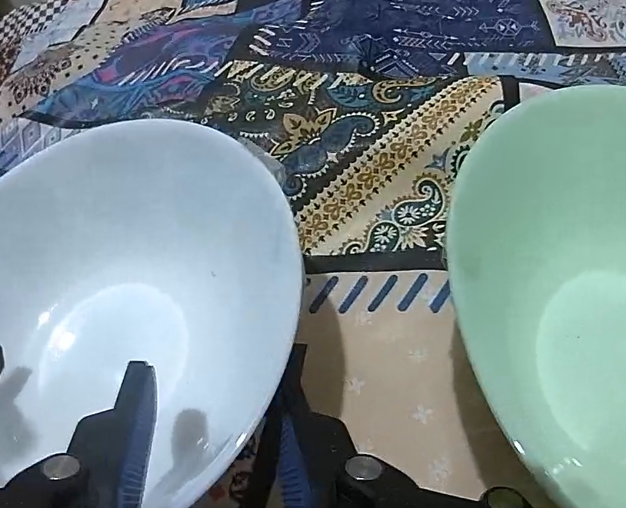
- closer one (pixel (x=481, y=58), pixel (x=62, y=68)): Pixel (x=481, y=58)
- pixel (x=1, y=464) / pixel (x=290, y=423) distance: 4 inches
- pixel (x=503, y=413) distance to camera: 3 inches
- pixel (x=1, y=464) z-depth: 5 inches
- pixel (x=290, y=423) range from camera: 4 inches
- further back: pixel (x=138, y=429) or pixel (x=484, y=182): Pixel (x=484, y=182)
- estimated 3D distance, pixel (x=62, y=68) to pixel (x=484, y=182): 18 inches
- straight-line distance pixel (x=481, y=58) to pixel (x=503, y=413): 10 inches
